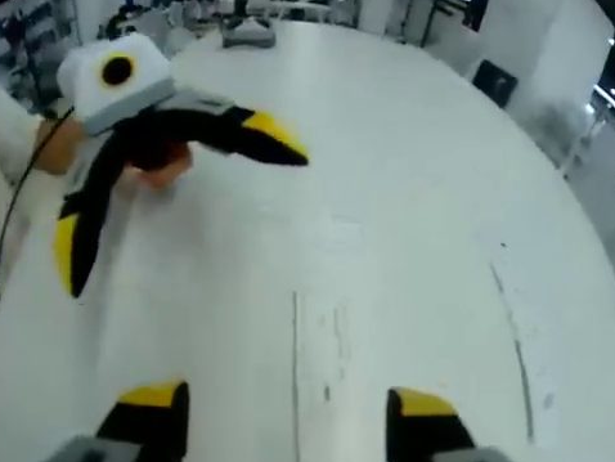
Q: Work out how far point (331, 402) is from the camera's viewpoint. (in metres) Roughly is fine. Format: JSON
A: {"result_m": 0.15}
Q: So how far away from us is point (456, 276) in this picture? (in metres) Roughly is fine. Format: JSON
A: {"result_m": 0.24}
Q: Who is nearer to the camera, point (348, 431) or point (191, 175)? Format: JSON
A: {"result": "point (348, 431)"}
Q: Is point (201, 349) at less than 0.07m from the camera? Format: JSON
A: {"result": false}
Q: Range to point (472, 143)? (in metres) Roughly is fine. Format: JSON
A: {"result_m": 0.45}
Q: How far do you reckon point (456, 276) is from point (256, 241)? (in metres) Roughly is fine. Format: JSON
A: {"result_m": 0.19}
